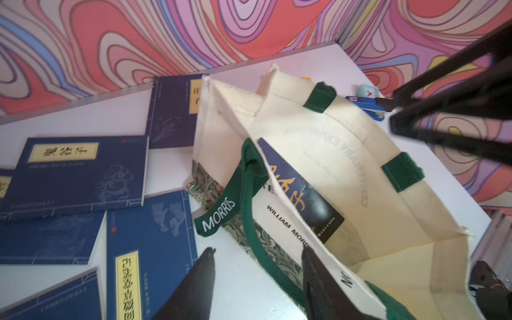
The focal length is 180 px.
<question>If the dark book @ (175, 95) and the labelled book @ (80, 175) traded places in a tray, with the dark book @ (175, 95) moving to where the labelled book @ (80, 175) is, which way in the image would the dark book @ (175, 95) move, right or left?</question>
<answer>Left.</answer>
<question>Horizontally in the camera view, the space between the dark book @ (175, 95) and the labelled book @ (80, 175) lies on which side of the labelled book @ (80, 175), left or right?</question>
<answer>Right.</answer>
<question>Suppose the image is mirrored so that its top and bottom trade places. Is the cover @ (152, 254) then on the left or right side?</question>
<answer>Left.</answer>
